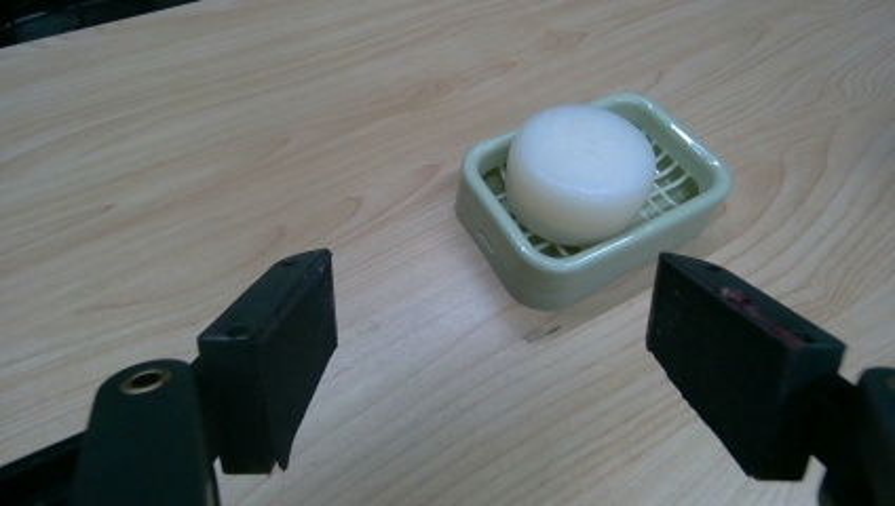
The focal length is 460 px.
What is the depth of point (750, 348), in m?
0.07
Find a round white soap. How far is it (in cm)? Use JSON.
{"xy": [581, 171], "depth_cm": 19.5}
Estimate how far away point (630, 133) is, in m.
0.21
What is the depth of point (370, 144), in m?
0.27
